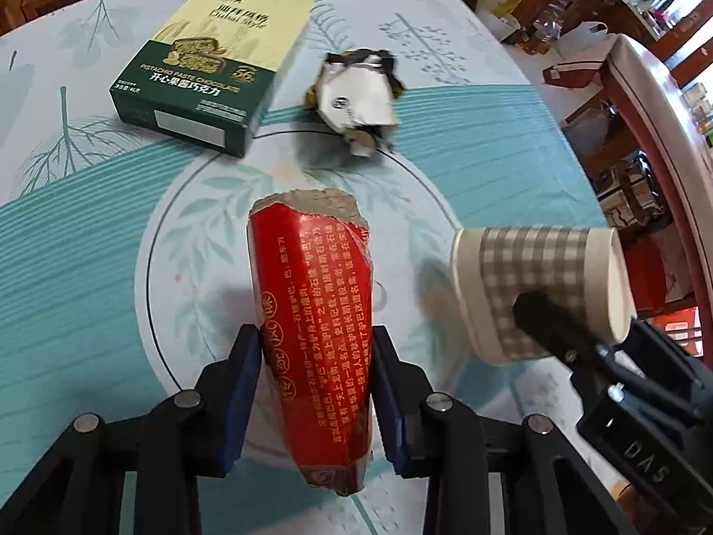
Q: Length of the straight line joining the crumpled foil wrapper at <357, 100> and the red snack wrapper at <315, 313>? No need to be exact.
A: 0.12 meters
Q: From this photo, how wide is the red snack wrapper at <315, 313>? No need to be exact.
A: 0.03 meters
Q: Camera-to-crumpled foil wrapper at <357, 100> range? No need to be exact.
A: 0.17 meters
